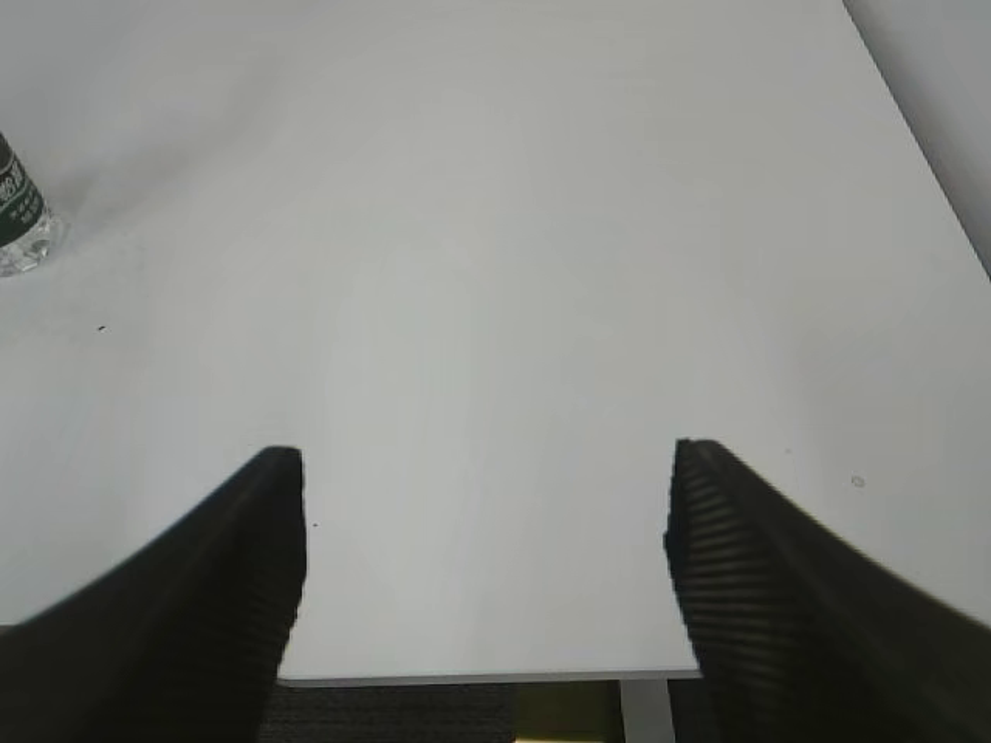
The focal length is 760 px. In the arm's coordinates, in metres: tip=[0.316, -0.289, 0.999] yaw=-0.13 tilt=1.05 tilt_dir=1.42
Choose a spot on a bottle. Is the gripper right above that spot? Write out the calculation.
Bottle: pixel (28, 225)
Where the gripper would land: (466, 739)
Error right in the picture ≈ -0.241 m
Error up in the picture ≈ 0.254 m
Picture right, in the arm's axes = (cos(yaw), sin(yaw)) = (cos(-0.13), sin(-0.13)) = (0.992, -0.130)
Picture up, in the arm's axes = (-sin(yaw), cos(yaw)) = (0.130, 0.992)
Move = error right * picture right + error up * picture up = -0.241 * (0.992, -0.130) + 0.254 * (0.130, 0.992) = (-0.206, 0.283) m
Target = tip + move = (0.316, -0.289) + (-0.206, 0.283) = (0.110, -0.006) m
Length of the move = sqrt((-0.206)^2 + 0.283^2) = 0.350 m
Lined up (within 0.02 m)? 0.350 >= 0.02, so no
